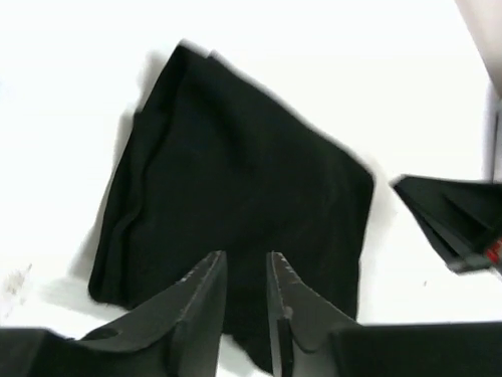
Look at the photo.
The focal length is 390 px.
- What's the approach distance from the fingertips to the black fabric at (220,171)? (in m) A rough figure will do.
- 0.11 m
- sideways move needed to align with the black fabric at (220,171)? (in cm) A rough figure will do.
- left 2 cm
